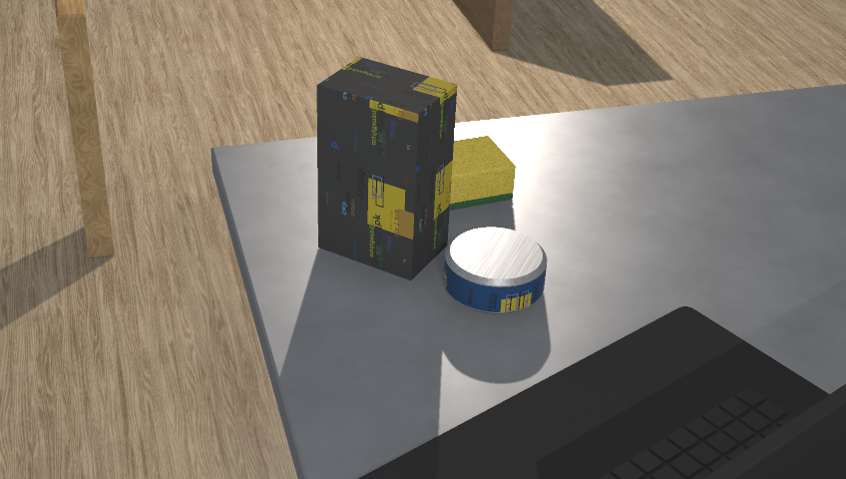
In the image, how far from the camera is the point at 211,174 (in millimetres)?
2712

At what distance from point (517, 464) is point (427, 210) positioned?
260 mm

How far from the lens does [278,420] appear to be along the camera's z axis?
2043mm

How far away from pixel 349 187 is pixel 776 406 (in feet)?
1.247

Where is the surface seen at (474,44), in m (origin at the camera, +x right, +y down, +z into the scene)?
(0.143, -0.542, 3.355)

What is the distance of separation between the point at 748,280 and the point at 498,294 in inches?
9.12

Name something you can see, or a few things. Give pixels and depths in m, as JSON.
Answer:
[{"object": "box", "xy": [384, 166], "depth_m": 0.976}]

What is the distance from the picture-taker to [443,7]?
3.565 metres

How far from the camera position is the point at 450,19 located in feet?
11.461

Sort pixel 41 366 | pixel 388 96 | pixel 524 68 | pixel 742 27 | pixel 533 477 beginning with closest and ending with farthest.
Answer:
pixel 533 477 < pixel 388 96 < pixel 41 366 < pixel 524 68 < pixel 742 27

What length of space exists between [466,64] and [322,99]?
7.568 ft

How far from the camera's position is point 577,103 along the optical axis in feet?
10.101

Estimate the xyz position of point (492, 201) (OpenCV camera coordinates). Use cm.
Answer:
(6.5, -3.6, 113.0)

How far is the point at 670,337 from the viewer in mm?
951

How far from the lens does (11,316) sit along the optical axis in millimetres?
2250

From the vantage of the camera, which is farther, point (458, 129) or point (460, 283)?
point (458, 129)

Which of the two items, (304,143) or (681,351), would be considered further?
(304,143)

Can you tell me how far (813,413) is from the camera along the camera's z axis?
1.832 ft
